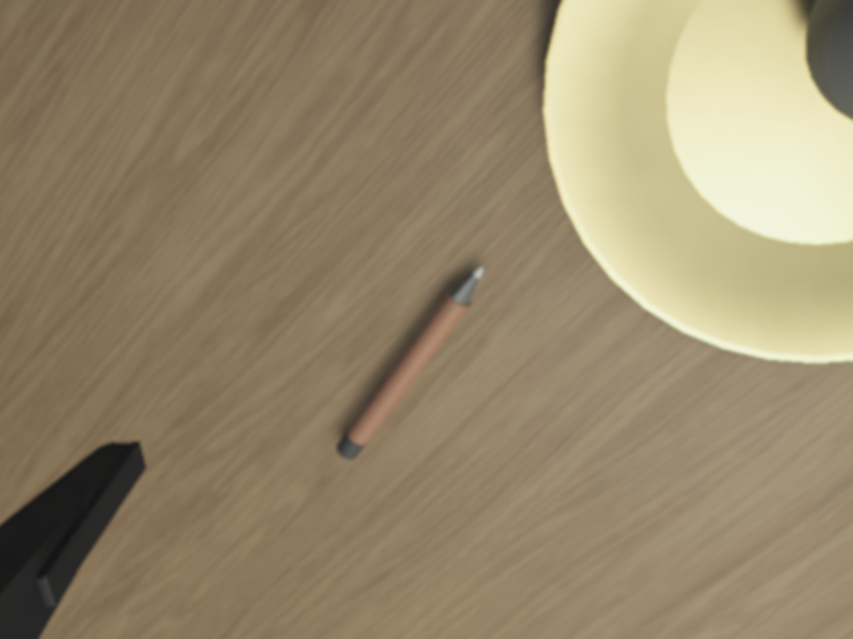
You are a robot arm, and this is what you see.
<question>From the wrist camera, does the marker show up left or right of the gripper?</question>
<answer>Left.</answer>
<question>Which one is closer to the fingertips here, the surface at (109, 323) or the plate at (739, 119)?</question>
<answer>The plate.</answer>
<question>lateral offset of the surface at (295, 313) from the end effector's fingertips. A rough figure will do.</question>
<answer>Left by 13 cm.</answer>
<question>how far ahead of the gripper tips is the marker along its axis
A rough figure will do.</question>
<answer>27 cm.</answer>
